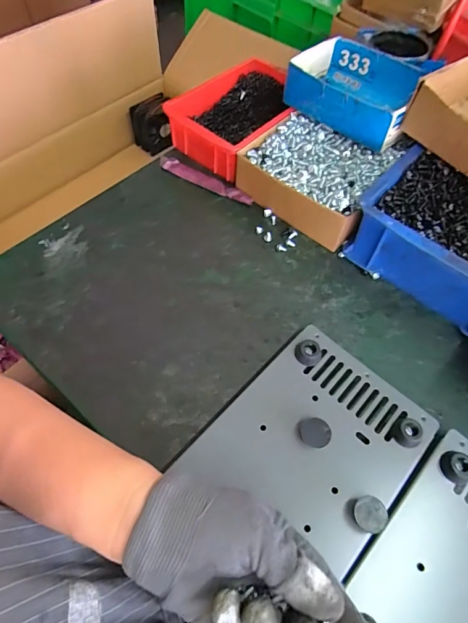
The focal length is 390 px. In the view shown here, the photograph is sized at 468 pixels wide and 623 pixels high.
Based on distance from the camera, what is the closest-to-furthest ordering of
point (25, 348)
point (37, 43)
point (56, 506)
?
point (56, 506), point (25, 348), point (37, 43)

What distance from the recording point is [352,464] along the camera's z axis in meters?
0.331

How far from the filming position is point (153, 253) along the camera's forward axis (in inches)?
17.97

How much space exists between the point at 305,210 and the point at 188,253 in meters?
0.147

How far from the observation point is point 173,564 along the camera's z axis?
216mm

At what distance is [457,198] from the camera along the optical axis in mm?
430

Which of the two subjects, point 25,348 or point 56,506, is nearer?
point 56,506

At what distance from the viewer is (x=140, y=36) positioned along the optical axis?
789 millimetres

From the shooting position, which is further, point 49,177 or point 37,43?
point 49,177

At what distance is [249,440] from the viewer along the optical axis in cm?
33.8

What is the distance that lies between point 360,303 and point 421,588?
0.841 feet

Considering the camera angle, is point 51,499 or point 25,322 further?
point 25,322

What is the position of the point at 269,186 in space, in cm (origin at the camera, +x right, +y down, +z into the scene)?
(4.3, -15.1, 47.2)

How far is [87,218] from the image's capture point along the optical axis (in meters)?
0.483

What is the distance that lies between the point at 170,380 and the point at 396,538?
22.9 centimetres

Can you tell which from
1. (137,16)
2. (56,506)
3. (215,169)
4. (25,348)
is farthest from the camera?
(137,16)

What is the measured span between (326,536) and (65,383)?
266 millimetres

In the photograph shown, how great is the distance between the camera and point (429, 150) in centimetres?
44.1

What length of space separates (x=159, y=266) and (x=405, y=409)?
0.294 m

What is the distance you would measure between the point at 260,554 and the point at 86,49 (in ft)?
2.711

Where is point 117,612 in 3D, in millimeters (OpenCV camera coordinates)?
(-90, 233, 303)

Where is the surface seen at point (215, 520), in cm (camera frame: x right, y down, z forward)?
(-1.0, 11.6, 21.8)

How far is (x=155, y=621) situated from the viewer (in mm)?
345
